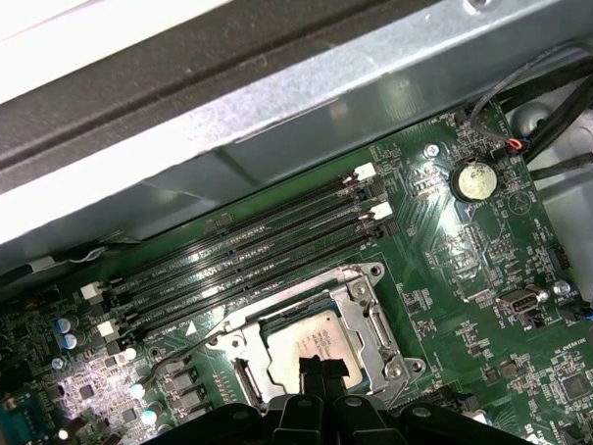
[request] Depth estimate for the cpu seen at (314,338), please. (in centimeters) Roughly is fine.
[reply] 20 centimeters.
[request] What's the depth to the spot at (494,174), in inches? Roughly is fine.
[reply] 8 inches.
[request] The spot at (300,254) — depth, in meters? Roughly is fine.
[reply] 0.20 meters.
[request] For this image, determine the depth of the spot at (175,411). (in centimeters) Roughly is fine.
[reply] 21 centimeters.
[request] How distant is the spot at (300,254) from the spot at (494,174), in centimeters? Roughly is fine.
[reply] 11 centimeters.
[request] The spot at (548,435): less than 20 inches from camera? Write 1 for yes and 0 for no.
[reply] 1
